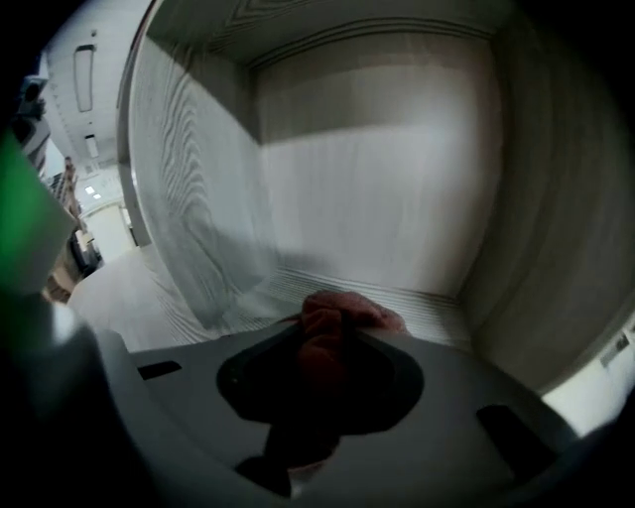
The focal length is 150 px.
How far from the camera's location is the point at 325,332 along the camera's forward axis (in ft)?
0.273

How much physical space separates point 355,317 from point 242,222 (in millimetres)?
144

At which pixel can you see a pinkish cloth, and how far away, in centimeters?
(347, 313), 9.1 centimeters

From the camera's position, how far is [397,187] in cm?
12.0

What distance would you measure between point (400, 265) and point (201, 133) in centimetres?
23.1

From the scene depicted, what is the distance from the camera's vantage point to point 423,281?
149mm

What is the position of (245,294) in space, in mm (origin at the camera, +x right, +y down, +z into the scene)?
(-89, 49, 163)

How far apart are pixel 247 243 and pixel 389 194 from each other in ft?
0.516

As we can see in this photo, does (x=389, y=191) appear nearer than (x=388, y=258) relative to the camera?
Yes

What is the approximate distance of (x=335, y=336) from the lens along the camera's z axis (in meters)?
0.081

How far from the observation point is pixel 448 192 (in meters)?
0.102

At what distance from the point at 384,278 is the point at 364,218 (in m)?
0.074

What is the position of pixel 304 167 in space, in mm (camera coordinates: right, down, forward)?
(-17, -89, 143)

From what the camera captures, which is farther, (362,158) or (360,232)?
(360,232)

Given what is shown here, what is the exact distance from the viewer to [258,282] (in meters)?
0.183

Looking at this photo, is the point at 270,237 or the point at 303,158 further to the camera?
the point at 270,237

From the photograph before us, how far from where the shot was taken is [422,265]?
0.464 ft

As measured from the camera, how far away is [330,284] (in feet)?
0.568
